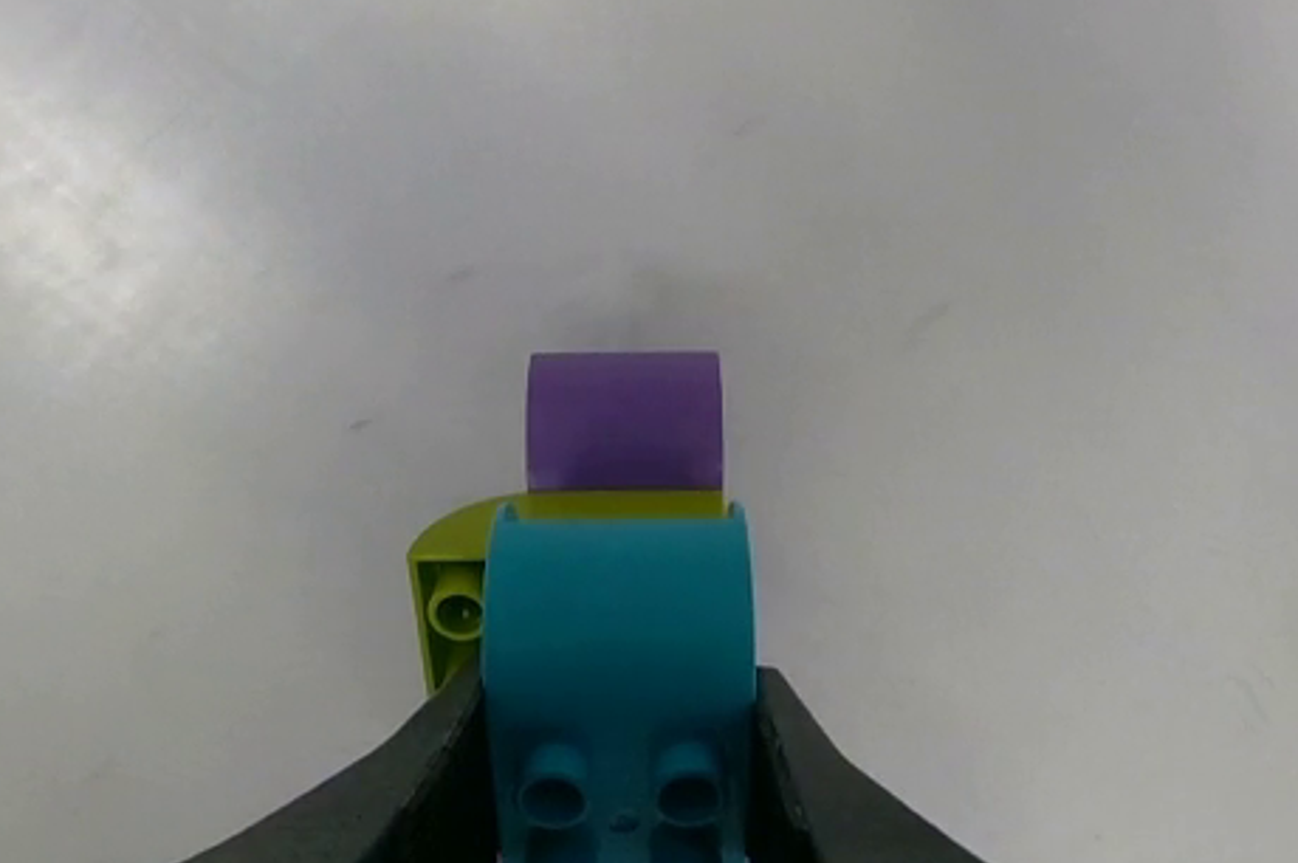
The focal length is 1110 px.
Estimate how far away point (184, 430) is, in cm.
24.0
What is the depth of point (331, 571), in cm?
26.2
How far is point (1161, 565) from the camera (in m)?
0.316
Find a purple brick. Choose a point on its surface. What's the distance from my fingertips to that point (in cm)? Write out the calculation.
Where the fingertips would meet: pixel (629, 680), depth ≈ 14.9 cm
Purple brick: pixel (616, 421), depth ≈ 17.4 cm
Forward = object depth - fingertip depth = 17.4 - 14.9 = 2.5 cm
Right of the fingertips ≈ -0.3 cm
Down from the fingertips ≈ -3.8 cm
Total distance = √(forward² + right² + down²) = √(2.5² + (-0.3)² + (-3.8)²) = 4.6 cm
